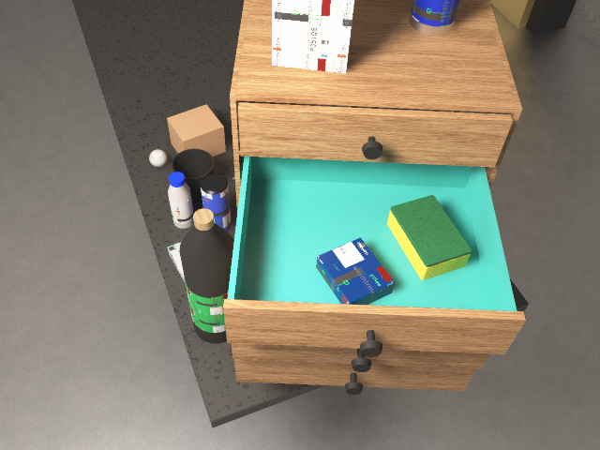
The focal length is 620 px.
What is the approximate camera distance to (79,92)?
2.702 meters

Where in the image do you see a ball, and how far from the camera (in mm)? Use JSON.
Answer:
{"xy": [157, 157], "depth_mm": 1380}

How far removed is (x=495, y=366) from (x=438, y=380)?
1.095m

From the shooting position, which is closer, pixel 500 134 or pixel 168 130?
pixel 500 134

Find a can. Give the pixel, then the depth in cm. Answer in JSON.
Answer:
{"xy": [217, 199], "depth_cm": 120.4}

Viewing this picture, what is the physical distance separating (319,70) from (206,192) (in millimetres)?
429

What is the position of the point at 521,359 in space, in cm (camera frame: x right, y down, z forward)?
(70.2, 42.6, 196.8)

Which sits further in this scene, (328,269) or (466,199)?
(466,199)

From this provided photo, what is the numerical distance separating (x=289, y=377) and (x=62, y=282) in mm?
1372

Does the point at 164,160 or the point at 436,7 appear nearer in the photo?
the point at 436,7

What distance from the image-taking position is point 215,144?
141.4 cm

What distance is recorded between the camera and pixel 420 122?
81.7 cm

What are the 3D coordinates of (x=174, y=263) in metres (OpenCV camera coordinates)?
(-0.249, 0.077, 1.237)

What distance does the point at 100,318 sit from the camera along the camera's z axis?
2.006m

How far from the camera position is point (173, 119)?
139.5 centimetres

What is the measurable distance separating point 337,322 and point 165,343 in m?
1.320

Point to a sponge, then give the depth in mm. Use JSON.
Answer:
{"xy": [428, 237], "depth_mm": 868}

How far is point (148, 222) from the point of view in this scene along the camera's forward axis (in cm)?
130.8

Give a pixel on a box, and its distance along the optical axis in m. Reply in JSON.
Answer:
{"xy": [354, 274], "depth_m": 0.838}

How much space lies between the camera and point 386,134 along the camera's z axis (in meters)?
0.835

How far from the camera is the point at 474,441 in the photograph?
1.798 m
